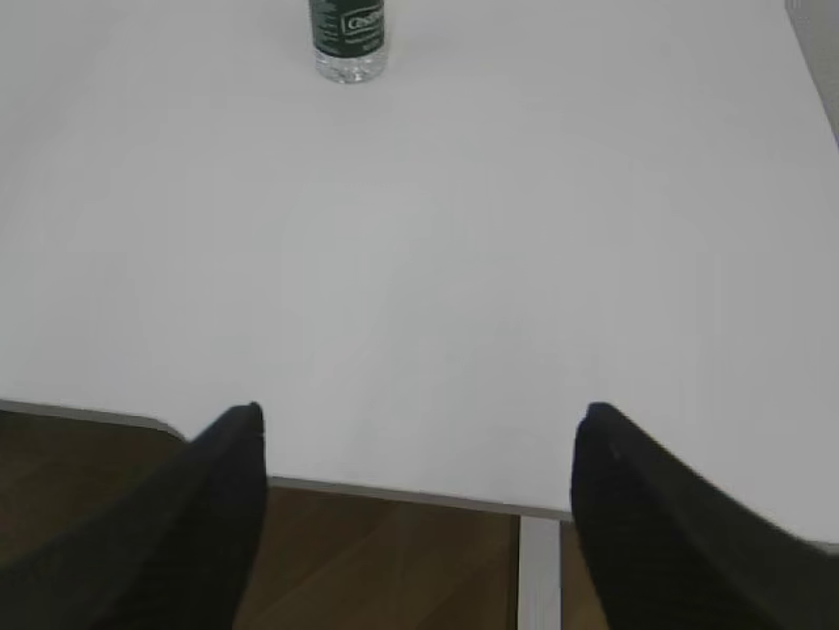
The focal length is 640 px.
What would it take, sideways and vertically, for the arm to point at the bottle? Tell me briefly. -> Shift 4 cm left and 5 cm up.
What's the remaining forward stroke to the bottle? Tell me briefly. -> 44 cm along the approach axis.
